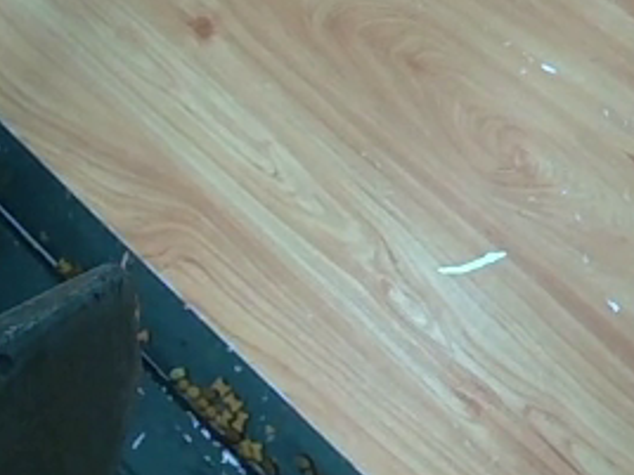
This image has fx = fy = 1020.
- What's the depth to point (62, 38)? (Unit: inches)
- approx. 24.1in
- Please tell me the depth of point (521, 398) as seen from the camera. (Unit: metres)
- approx. 0.474m
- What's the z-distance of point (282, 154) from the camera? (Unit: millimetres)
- approx. 545mm
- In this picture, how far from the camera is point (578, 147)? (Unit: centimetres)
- approx. 48.9cm
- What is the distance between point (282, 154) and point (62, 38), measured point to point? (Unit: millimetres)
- approx. 162mm
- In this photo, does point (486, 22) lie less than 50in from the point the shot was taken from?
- yes
